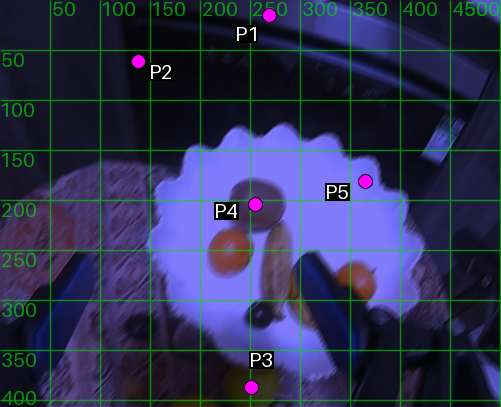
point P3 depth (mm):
203
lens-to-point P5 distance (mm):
348
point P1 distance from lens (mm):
338
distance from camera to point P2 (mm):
452
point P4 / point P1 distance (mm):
257
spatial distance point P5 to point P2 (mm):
425
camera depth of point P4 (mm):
306
